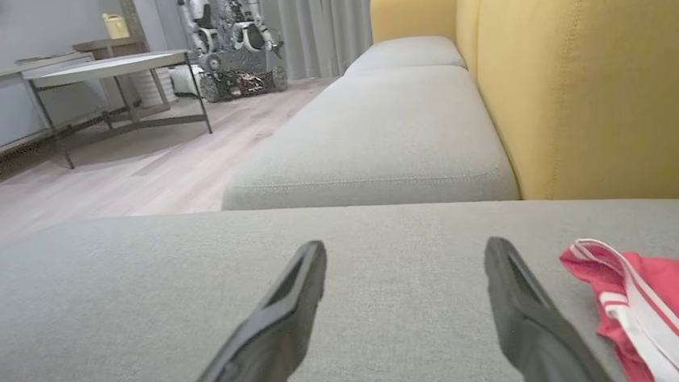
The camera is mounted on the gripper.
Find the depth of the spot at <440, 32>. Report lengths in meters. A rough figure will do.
2.78 m.
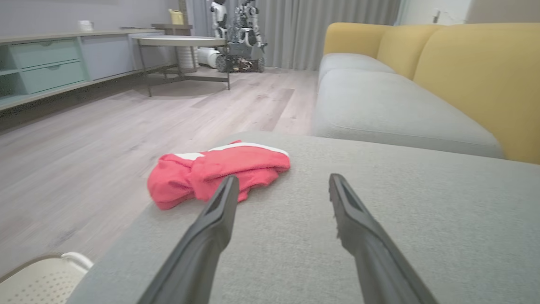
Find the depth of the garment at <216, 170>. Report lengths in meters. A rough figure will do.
0.31 m.
